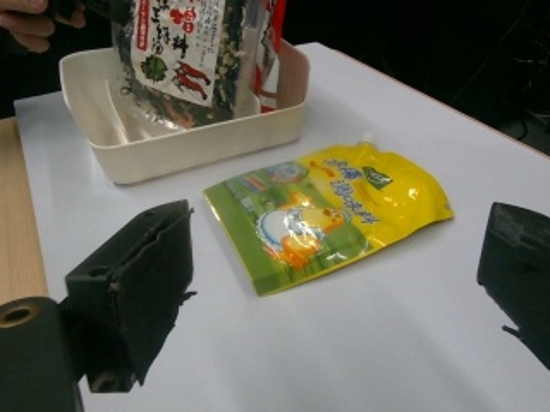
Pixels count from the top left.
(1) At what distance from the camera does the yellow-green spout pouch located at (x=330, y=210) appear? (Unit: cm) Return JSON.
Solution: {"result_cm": 31.5}
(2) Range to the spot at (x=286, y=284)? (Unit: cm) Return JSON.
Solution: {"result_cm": 28.0}
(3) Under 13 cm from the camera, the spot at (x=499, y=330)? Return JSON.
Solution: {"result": false}
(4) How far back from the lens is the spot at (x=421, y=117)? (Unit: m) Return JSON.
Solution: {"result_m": 0.477}
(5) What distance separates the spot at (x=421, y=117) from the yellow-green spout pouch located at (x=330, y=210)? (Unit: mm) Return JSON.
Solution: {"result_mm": 248}
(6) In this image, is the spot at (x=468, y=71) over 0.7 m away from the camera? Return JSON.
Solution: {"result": true}
